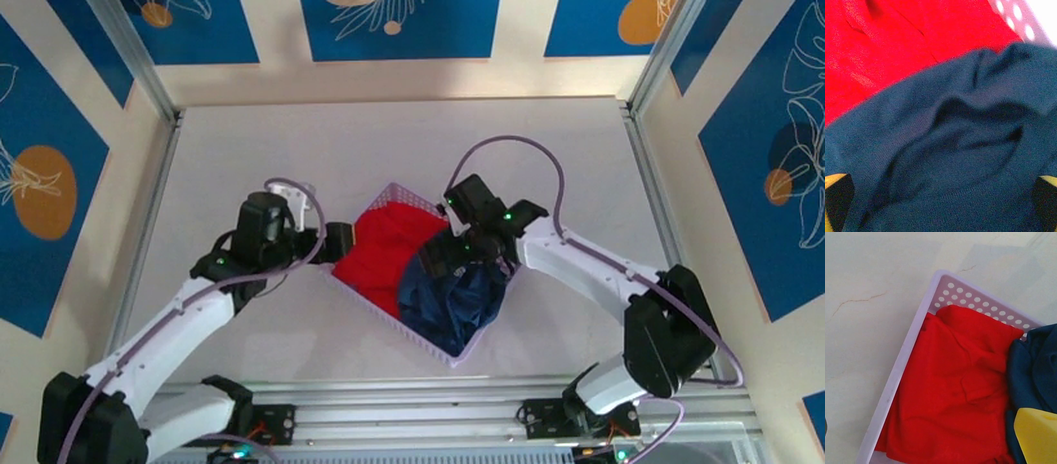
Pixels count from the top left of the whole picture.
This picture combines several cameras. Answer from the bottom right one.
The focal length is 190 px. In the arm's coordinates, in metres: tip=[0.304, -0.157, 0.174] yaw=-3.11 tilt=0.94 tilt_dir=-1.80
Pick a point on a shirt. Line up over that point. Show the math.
Shirt: at (1044, 372)
Going straight down, the gripper lands at: (876, 431)
Error right in the image ~ 0.196 m
Error up in the image ~ 0.066 m
Image right, in the arm's axes = (cos(yaw), sin(yaw)) = (cos(-3.11), sin(-3.11)) = (-1.000, -0.032)
Image up, in the arm's axes = (-sin(yaw), cos(yaw)) = (0.032, -1.000)
Move = error right * image right + error up * image up = 0.196 * (-1.000, -0.032) + 0.066 * (0.032, -1.000) = (-0.194, -0.072) m
Goal = tip + move = (0.304, -0.157) + (-0.194, -0.072) = (0.110, -0.229) m
Distance to move = sqrt((-0.194)**2 + (-0.072)**2) = 0.207 m
Lined up before the move (within 0.02 m)? 0.207 >= 0.02, so no
